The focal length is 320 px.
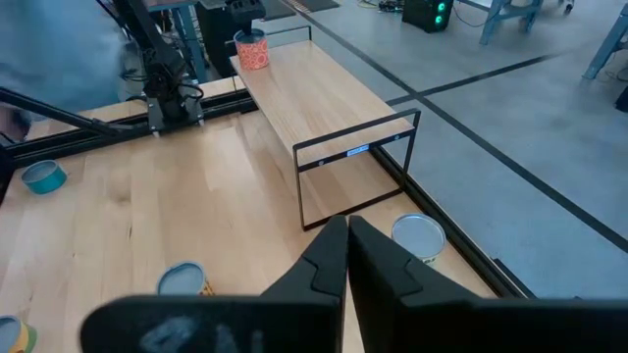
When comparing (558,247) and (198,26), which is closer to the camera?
(558,247)

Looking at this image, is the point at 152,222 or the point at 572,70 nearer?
the point at 152,222

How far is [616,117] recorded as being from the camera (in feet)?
7.158

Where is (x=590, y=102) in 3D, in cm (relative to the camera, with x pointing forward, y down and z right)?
(232.1, -53.5, 205.8)

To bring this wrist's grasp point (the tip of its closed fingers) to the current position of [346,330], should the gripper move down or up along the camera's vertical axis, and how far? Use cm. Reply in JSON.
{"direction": "down", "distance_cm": 19.1}

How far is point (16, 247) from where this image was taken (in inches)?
20.97

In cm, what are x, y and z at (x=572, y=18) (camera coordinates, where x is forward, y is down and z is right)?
(347.9, -174.4, 288.6)

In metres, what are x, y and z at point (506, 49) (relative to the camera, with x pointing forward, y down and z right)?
(3.020, -1.209, 1.865)

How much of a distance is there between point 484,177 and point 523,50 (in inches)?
78.35

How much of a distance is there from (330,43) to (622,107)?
8.050 feet

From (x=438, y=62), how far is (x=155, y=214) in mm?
2925

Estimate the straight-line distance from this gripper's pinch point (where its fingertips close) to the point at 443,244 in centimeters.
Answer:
33.9

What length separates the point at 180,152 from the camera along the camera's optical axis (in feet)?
2.295

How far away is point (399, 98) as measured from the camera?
244.6cm

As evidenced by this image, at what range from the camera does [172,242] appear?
0.529 meters

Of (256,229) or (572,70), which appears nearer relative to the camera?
(256,229)

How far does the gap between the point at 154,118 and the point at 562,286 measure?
5.457 ft

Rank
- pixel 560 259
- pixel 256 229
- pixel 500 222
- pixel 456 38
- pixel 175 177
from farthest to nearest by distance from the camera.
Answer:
pixel 456 38
pixel 500 222
pixel 560 259
pixel 175 177
pixel 256 229

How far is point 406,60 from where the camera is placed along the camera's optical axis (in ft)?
9.635

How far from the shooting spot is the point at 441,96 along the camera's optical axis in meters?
2.446

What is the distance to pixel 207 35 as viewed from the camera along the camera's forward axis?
2.481m

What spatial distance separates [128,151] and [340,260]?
2.531ft

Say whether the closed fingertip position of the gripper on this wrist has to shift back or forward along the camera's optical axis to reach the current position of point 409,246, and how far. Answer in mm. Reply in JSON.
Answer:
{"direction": "forward", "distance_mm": 291}

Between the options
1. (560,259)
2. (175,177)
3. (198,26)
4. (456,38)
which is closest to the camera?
(175,177)

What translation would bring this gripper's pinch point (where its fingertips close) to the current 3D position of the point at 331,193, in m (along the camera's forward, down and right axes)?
(0.484, 0.018, 0.021)

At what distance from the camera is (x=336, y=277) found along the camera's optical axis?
0.205ft

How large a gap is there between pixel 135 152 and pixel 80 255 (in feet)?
0.864
